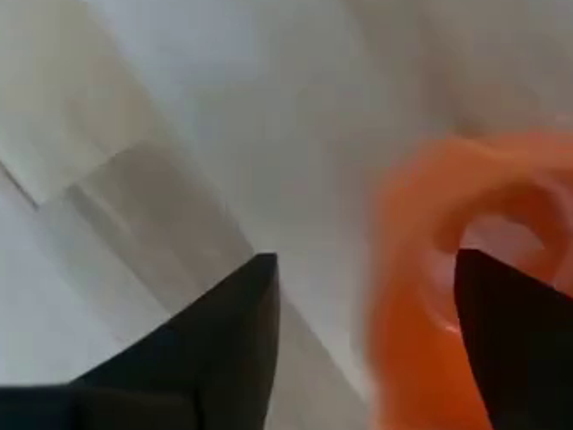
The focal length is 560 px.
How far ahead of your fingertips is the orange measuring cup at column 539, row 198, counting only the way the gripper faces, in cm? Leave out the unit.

1.2

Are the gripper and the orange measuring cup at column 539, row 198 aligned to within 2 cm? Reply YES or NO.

NO.

